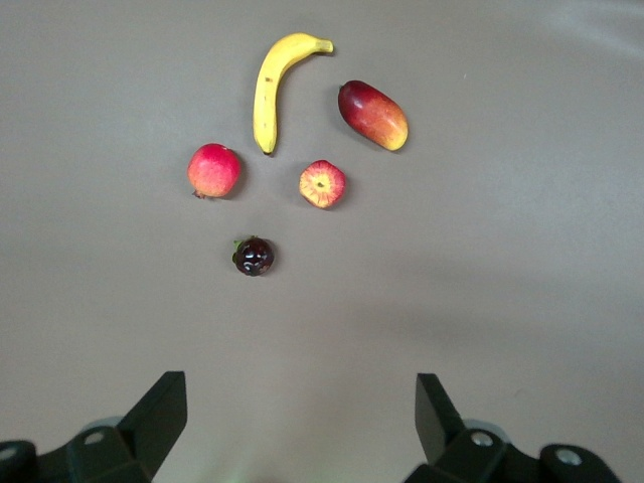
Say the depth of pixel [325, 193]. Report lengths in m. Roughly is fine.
0.56 m from the camera.
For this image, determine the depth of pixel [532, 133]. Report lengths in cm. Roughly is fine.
Approximately 60 cm.
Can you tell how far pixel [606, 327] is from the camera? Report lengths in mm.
Estimated at 641 mm.
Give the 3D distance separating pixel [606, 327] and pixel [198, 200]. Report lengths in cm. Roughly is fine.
About 70 cm apart.
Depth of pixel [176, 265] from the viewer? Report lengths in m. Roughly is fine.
Roughly 0.65 m.
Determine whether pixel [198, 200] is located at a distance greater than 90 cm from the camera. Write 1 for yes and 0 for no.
0
